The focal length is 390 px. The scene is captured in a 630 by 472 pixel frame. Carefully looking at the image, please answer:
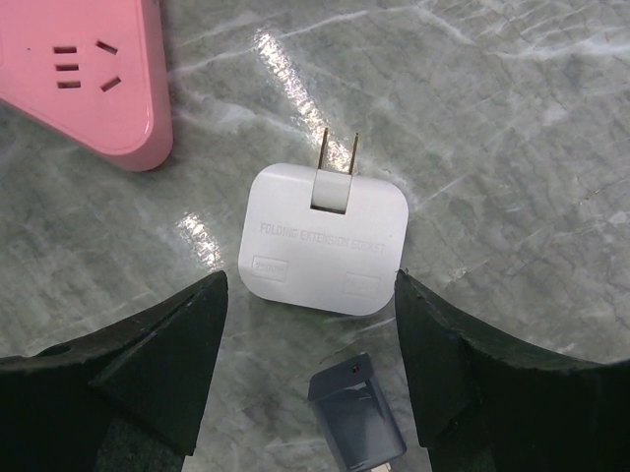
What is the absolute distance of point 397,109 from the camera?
170 mm

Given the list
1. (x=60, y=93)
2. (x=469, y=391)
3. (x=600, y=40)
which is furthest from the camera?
(x=600, y=40)

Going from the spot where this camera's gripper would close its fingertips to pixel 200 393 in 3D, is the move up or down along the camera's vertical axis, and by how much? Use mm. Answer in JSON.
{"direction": "down", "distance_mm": 30}

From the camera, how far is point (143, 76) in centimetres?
14.3

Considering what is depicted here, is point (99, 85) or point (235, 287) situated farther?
point (235, 287)

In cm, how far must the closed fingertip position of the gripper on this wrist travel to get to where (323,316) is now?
3.0

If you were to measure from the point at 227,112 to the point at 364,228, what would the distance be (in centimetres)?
8.0

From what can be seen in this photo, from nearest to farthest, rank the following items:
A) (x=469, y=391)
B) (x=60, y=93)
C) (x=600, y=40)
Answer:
(x=469, y=391) < (x=60, y=93) < (x=600, y=40)

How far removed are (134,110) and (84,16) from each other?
0.038 metres

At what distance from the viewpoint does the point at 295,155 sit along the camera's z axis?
17.1 cm

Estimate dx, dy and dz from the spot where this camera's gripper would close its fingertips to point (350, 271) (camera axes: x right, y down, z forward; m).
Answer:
(0.017, -0.003, 0.007)

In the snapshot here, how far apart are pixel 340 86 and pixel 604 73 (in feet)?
0.380

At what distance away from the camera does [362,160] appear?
0.171m

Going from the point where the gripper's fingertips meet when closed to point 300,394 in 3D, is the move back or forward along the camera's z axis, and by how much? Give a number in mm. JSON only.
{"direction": "forward", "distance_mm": 24}

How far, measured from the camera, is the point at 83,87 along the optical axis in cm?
13.9

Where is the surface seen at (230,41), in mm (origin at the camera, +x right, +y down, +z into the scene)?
(-41, -86, 171)

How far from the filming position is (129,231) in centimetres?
17.4

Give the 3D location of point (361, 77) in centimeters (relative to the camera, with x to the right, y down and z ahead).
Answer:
(1.7, -6.9, 17.0)

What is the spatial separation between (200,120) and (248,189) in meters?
0.038

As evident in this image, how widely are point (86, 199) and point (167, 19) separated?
8.9 centimetres

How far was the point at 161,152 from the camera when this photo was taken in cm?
16.0

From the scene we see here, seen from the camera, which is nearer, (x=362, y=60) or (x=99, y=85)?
(x=99, y=85)

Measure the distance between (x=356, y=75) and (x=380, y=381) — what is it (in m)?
0.136

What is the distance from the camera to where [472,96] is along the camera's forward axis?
169 mm

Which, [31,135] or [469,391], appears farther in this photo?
[31,135]

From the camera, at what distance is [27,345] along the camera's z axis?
0.176 m

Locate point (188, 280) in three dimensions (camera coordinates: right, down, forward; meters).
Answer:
(-0.060, 0.021, 0.174)
